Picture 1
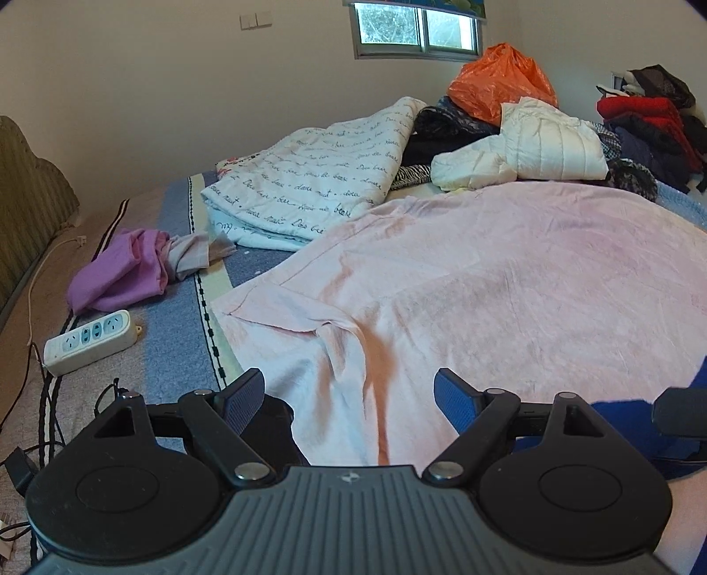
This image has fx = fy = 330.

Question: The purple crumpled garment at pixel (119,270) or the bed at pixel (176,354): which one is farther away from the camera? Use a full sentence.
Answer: Between the purple crumpled garment at pixel (119,270) and the bed at pixel (176,354), the greater distance from the camera belongs to the purple crumpled garment.

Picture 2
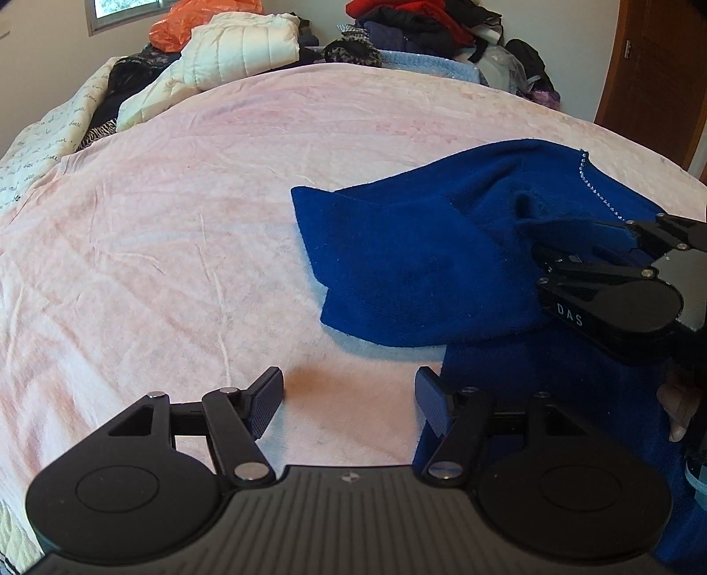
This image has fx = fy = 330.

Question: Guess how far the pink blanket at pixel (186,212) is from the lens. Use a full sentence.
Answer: The pink blanket at pixel (186,212) has a depth from the camera of 25.6 cm.

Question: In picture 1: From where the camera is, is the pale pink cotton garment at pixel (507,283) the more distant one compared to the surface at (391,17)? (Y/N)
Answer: N.

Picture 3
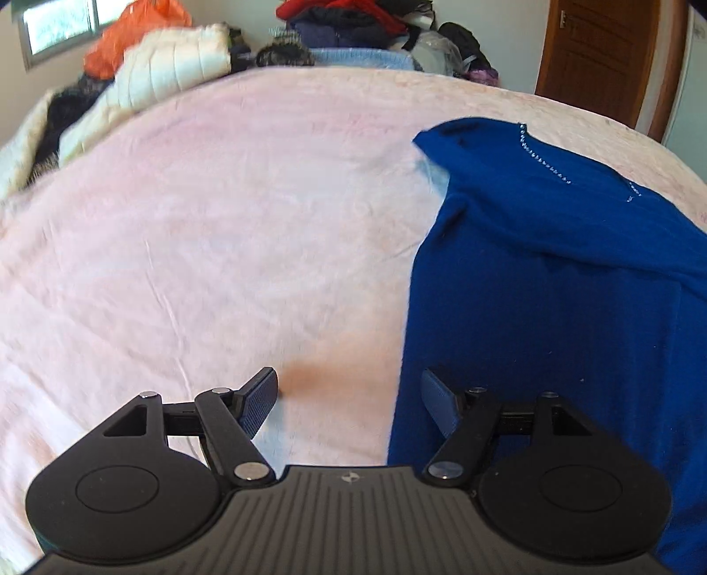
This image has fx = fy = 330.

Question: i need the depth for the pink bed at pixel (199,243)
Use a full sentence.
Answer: In camera coordinates, the pink bed at pixel (199,243) has a depth of 23.0 cm.

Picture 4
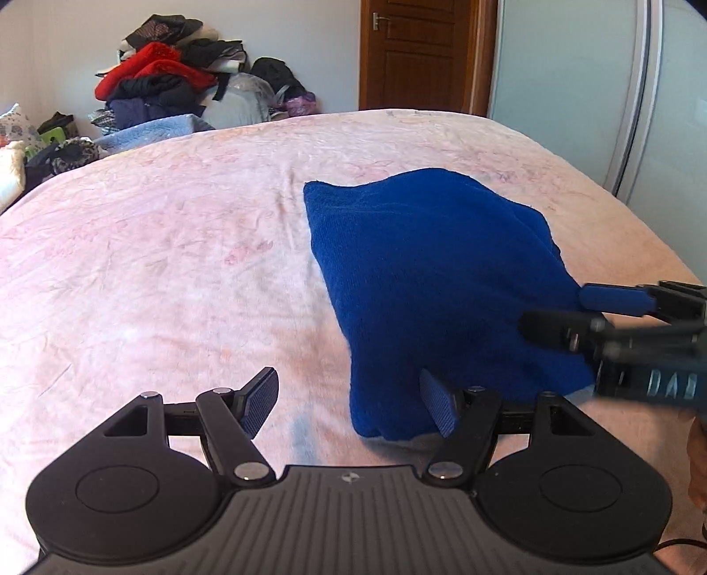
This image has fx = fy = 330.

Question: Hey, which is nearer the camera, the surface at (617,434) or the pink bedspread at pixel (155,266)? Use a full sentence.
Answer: The surface at (617,434) and the pink bedspread at pixel (155,266) differ in depth, and the closer of them is the surface at (617,434).

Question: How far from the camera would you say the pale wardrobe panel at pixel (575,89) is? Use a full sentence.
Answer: The pale wardrobe panel at pixel (575,89) sits 69.8 cm from the camera.

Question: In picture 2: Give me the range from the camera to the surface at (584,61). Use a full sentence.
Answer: The estimated depth of the surface at (584,61) from the camera is 139.2 cm.

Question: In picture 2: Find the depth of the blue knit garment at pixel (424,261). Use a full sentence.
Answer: From the lens, the blue knit garment at pixel (424,261) is about 18.9 cm away.

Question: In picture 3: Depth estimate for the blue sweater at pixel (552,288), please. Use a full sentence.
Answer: The range from the camera to the blue sweater at pixel (552,288) is 19.6 cm.

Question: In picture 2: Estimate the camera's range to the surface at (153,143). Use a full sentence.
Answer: Along the camera's viewing axis, the surface at (153,143) is 37.9 cm out.

